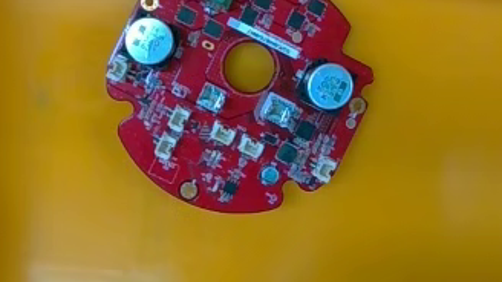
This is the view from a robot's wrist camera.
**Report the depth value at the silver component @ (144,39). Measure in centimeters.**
I'd estimate 19.7 centimeters.

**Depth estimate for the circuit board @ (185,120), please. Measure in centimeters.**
It's roughly 21.3 centimeters from the lens.

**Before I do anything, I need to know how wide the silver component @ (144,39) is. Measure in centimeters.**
About 1.5 centimeters, judging by the image.

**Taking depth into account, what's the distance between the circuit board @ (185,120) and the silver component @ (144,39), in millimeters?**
Estimated: 33 millimeters.

